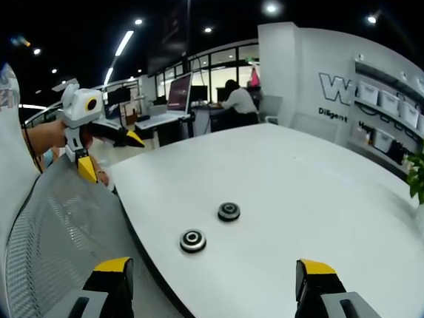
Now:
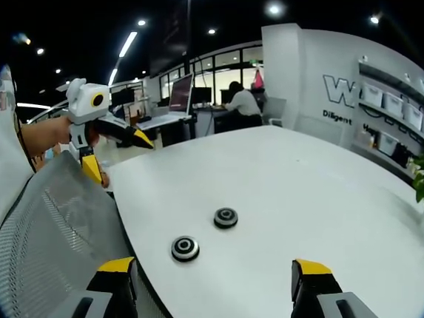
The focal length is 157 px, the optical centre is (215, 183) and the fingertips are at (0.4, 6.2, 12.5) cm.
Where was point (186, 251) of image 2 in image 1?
[194, 242]
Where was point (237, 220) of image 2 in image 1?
[239, 213]
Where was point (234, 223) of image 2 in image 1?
[237, 217]
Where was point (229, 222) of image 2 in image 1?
[232, 215]
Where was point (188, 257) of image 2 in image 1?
[196, 249]
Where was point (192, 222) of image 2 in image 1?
[197, 217]
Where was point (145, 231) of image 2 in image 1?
[151, 226]
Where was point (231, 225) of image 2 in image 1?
[234, 218]
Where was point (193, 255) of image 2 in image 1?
[200, 247]
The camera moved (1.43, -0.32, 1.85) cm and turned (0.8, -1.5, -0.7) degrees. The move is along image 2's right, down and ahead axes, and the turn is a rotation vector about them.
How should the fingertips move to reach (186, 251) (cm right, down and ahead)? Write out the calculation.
Same point in image 1: (194, 242)
Lens distortion: too large to triangulate
Estimated depth ≈ 21.1 cm
Right of the camera ≈ -4.1 cm
Down from the camera ≈ 9.8 cm
Offset = (right, down, depth) − fingertips = (-4.1, 9.8, 21.1) − (0.4, 6.2, 12.5) = (-4.5, 3.6, 8.6) cm
Between the fingers? no
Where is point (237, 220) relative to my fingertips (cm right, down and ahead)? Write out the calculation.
Same point in image 1: (239, 213)
Lens distortion: small
With the camera's turn undone = (239, 213) rotated by (-0.8, 1.5, 0.7) degrees = (243, 216)
Disparity in x = 243 − 237 = 6 px, too small to triangulate
Estimated depth ≈ 27.4 cm
Right of the camera ≈ 4.0 cm
Down from the camera ≈ 6.5 cm
Offset = (right, down, depth) − fingertips = (4.0, 6.5, 27.4) − (0.4, 6.2, 12.5) = (3.6, 0.3, 14.9) cm
Between the fingers? no
